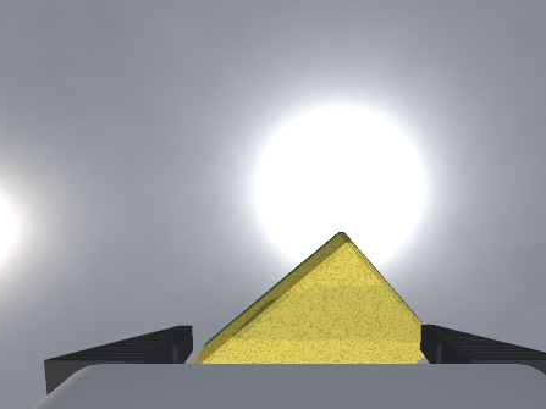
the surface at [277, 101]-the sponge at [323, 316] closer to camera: the sponge at [323, 316]
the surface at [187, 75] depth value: 20.3 centimetres
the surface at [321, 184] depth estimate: 20.1 centimetres
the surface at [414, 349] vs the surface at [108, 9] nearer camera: the surface at [414, 349]
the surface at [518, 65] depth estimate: 18.7 centimetres
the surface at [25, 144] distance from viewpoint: 21.3 centimetres
